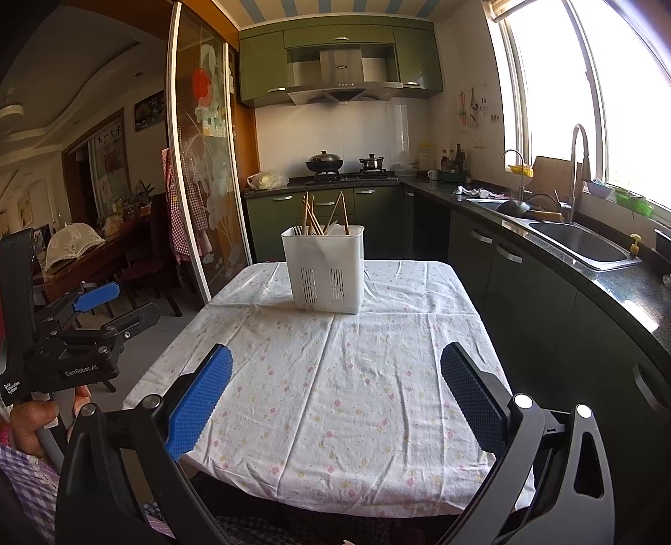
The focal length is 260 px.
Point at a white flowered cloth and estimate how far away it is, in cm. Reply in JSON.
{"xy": [336, 413], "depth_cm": 29.6}
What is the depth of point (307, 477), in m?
0.214
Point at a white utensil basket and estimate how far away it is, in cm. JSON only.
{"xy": [325, 267], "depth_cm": 46.1}
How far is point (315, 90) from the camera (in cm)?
168.9
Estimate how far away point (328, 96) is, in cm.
185.5
